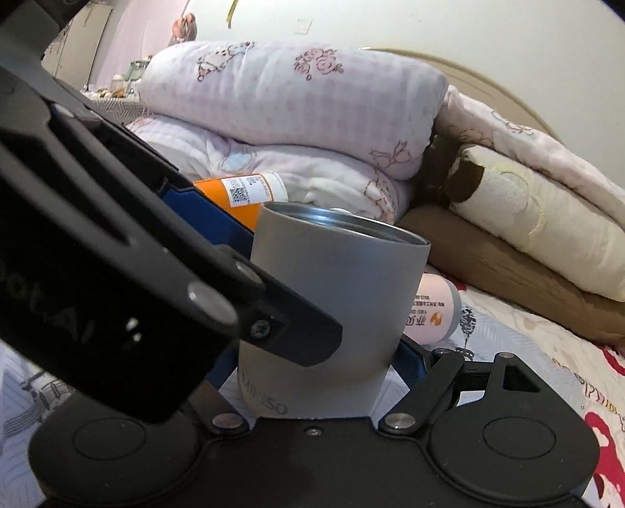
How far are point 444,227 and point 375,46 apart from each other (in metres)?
0.838

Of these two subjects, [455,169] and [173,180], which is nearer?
[173,180]

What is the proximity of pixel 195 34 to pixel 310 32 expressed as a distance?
0.608m

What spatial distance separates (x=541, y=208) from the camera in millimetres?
387

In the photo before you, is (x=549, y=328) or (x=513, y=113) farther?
(x=513, y=113)

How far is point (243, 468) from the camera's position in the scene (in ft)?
0.144

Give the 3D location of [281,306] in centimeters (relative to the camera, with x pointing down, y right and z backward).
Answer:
(0.8, -0.7, -6.7)

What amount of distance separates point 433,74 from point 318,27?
900 millimetres

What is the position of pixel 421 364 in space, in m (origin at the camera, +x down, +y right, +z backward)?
(0.033, 0.039, -0.096)

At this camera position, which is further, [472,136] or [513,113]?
[513,113]

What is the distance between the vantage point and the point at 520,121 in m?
0.662

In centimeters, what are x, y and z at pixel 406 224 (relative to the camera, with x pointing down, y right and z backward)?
(-8.5, 16.7, -49.8)

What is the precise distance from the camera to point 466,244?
18.49 inches

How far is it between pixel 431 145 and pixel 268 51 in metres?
0.394

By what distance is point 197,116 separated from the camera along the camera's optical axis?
474 mm

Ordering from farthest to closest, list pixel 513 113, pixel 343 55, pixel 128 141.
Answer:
pixel 513 113 → pixel 343 55 → pixel 128 141

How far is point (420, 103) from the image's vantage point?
0.363 meters

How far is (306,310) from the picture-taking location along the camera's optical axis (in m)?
0.073

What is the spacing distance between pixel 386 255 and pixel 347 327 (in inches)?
1.00

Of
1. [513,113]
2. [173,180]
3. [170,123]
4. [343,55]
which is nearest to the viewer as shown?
[173,180]

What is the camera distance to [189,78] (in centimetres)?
43.5

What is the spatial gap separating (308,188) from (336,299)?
0.371m

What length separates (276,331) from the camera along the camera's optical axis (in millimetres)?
69
